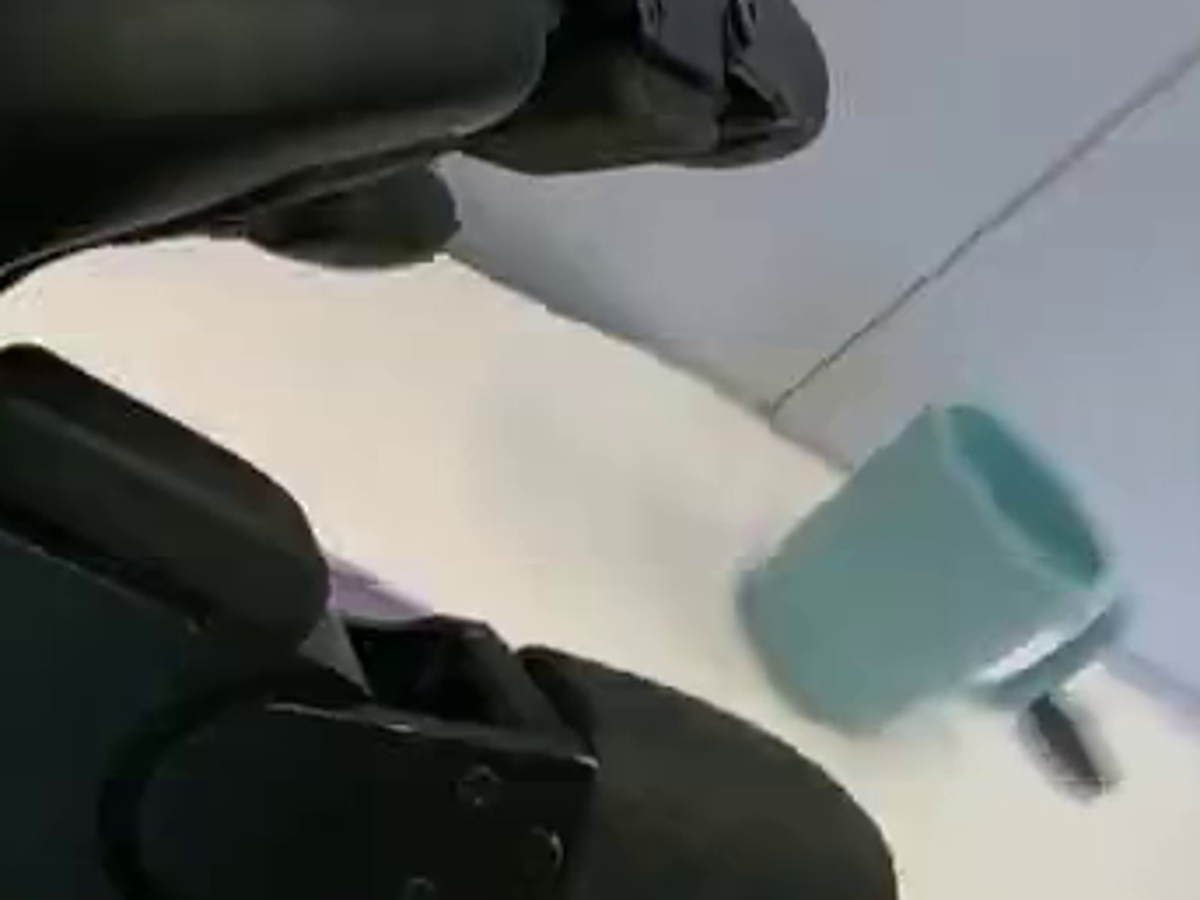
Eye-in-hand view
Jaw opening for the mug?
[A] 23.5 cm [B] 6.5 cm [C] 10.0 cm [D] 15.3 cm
C
